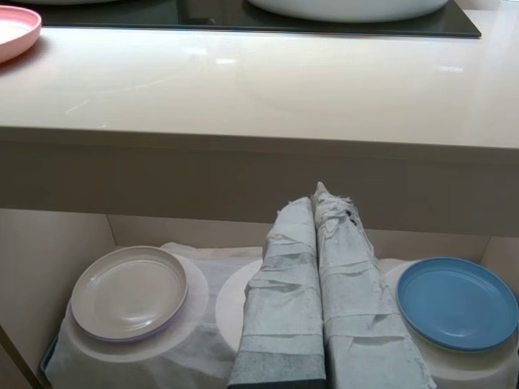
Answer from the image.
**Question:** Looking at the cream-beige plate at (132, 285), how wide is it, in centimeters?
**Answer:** approximately 18.6 cm

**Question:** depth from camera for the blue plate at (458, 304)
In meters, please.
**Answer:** approximately 0.739 m

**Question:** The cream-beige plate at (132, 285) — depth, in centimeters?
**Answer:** approximately 76.4 cm

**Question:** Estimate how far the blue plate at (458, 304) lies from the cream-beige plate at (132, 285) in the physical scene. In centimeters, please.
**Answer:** approximately 55.9 cm

